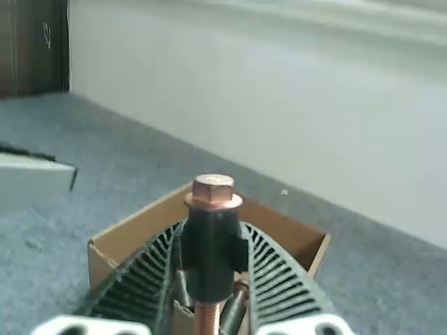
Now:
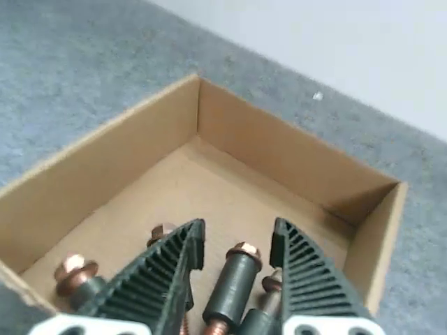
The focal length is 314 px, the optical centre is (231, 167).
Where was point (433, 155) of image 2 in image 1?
[366, 228]
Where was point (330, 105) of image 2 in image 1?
[293, 197]
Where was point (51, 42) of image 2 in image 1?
[104, 160]
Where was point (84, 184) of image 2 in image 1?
[143, 237]
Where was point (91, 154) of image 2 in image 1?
[150, 219]
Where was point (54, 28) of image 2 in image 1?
[105, 151]
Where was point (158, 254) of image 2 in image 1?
on the gripper
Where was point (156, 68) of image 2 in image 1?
[174, 176]
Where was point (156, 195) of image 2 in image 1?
hidden
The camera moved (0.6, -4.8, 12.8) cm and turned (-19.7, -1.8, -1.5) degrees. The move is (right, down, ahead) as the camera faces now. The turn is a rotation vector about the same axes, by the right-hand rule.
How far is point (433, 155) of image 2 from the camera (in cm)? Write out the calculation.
In image 1: (366, 228)
Lens distortion: small
Without the rotation = (366, 228) rotated by (19.7, 1.8, 1.5) degrees = (376, 123)
Parallax in x = 376 - 433 = -57 px
Pixels from centre = 376 - 231 = 145 px
Depth = (focal length * move right - pixels from centre * move ahead) / parallax = (314 * 0.6 - 145 * 12.8) / (-57) = (188.4 - 1856) / (-57) = -1667.6 / (-57) = 29.3 cm
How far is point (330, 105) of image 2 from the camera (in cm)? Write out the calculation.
In image 1: (293, 197)
Lens distortion: small
Without the rotation = (293, 197) rotated by (19.7, 1.8, 1.5) degrees = (306, 89)
Parallax in x = 306 - 330 = -24 px
Pixels from centre = 306 - 231 = 75 px
Depth = (focal length * move right - pixels from centre * move ahead) / parallax = (314 * 0.6 - 75 * 12.8) / (-24) = (188.4 - 960) / (-24) = -771.6 / (-24) = 32.1 cm
